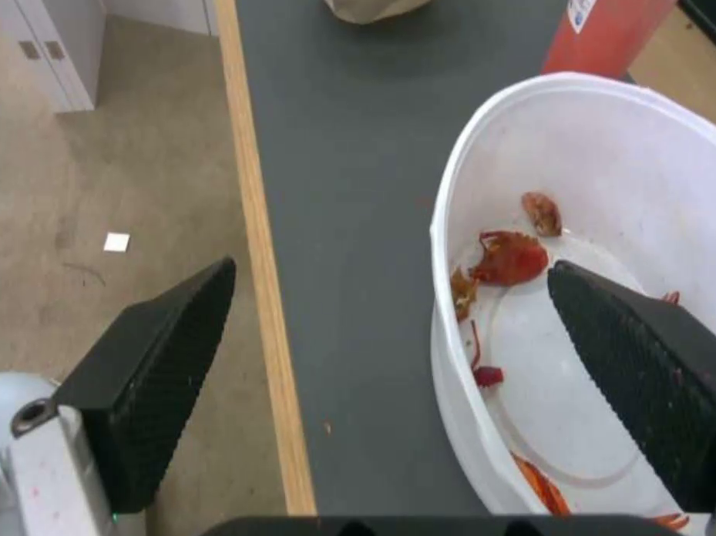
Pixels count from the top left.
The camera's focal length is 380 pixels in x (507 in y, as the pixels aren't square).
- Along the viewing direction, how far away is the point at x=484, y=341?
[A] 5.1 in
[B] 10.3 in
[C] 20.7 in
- [B] 10.3 in
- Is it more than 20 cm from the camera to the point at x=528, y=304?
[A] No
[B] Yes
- [B] Yes
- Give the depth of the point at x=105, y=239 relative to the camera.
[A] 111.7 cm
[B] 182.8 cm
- [A] 111.7 cm
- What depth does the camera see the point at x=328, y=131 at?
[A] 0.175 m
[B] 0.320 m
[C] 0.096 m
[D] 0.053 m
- [B] 0.320 m
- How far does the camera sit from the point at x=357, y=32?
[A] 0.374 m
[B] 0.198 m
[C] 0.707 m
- [A] 0.374 m
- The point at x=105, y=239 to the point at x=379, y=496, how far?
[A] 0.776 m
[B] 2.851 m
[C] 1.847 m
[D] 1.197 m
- [D] 1.197 m
